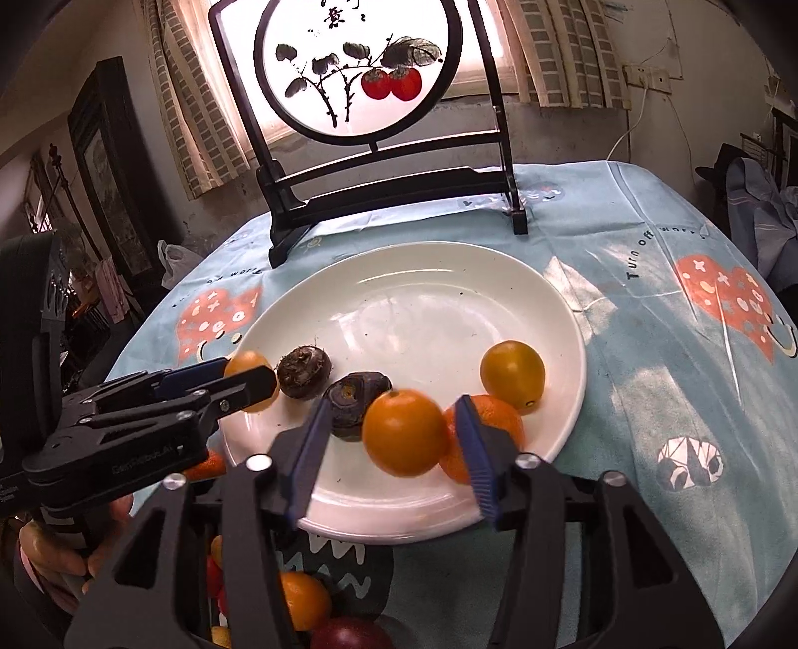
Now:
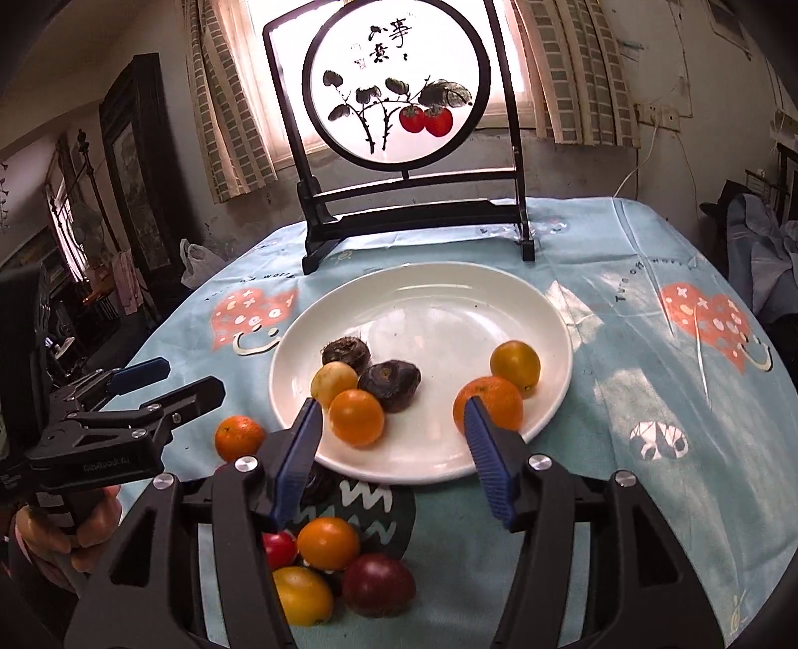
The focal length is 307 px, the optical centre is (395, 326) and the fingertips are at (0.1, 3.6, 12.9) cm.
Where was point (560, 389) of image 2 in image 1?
[572, 402]
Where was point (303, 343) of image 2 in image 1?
[263, 352]
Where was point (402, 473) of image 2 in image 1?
[374, 528]
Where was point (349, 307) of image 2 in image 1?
[315, 304]
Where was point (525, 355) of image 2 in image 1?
[525, 359]
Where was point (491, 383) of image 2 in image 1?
[483, 407]
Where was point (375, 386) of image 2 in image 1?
[339, 410]
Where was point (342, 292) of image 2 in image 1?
[305, 287]
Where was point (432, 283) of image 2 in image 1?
[409, 268]
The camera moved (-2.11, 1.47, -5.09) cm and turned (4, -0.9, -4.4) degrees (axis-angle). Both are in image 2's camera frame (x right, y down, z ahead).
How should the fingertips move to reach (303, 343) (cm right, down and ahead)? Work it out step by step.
In image 1: (263, 352)
Lens distortion: too large to triangulate
Depth ≈ 29.5 cm
Right of the camera ≈ -9.1 cm
Down from the camera ≈ 1.7 cm
Offset = (right, down, depth) - fingertips = (-9.1, 1.7, 29.5) - (0.1, 3.6, 12.9) = (-9.2, -1.9, 16.6) cm
If I closed now, would that point be between the fingertips? no
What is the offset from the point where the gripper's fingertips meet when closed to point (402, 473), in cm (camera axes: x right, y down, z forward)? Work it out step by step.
In image 1: (374, 528)
Lens distortion: too large to triangulate
Depth ≈ 16.8 cm
Right of the camera ≈ 0.4 cm
Down from the camera ≈ 8.8 cm
Offset = (right, down, depth) - fingertips = (0.4, 8.8, 16.8) - (0.1, 3.6, 12.9) = (0.3, 5.2, 3.9) cm
If I closed now, would that point be between the fingertips? no
